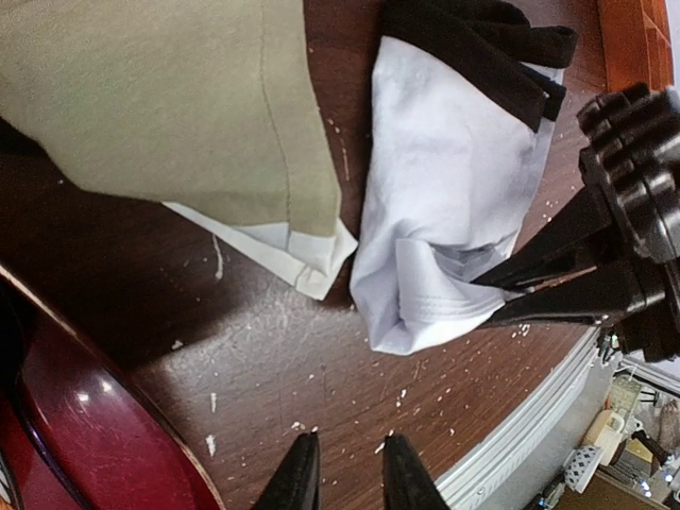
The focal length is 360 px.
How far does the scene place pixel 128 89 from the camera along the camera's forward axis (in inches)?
2.38

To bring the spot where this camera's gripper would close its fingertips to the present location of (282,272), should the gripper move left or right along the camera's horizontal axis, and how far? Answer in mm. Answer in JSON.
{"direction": "left", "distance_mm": 25}

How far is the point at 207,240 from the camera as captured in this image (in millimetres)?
111

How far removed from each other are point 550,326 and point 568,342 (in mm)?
86

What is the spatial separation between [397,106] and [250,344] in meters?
0.106

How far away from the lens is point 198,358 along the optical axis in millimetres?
118

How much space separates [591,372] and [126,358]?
1.981ft

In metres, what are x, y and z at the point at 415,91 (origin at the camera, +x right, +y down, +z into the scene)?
(0.026, -0.067, 0.126)

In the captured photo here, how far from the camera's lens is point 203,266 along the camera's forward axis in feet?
0.366

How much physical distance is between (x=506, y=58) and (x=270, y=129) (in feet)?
0.337

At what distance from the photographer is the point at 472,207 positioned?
6.17 inches

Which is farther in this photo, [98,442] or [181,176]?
[98,442]

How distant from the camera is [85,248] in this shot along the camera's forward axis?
3.45 inches

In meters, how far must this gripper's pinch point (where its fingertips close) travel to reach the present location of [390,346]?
0.046

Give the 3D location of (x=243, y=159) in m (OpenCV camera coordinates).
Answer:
(-0.025, -0.025, 0.081)

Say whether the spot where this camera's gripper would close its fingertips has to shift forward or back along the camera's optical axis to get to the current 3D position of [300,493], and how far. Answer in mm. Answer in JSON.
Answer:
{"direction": "back", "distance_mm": 26}

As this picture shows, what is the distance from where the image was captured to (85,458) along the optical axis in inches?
3.78

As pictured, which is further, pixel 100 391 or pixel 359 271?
pixel 359 271

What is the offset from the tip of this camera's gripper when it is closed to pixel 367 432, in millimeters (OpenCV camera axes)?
(8, 40, 89)

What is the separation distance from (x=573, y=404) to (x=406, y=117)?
20.88 inches

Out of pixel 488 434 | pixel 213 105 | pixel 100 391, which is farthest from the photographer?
pixel 488 434

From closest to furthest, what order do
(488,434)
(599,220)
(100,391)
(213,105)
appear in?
1. (213,105)
2. (100,391)
3. (599,220)
4. (488,434)

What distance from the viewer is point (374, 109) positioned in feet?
0.416

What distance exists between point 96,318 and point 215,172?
64 millimetres

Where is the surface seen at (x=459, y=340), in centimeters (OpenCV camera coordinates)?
(6.7, 4.6, 20.8)

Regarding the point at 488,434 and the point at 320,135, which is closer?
the point at 320,135

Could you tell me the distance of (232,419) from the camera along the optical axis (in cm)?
13.2
